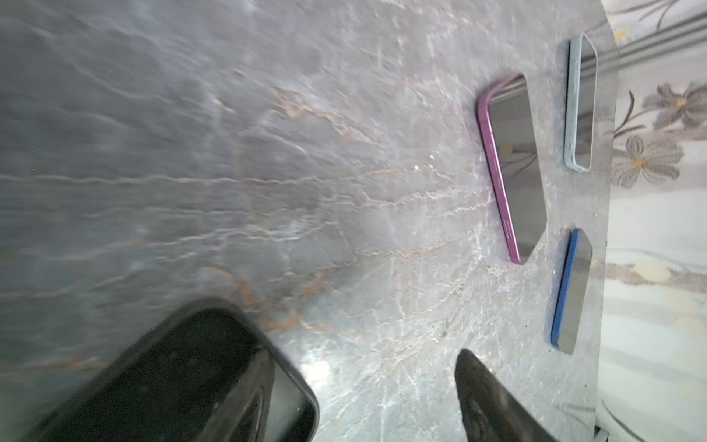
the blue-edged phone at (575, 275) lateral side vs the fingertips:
Right
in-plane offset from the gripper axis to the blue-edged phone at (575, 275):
11.0 in right, 4.6 in down
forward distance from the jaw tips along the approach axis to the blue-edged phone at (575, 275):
7.5 in
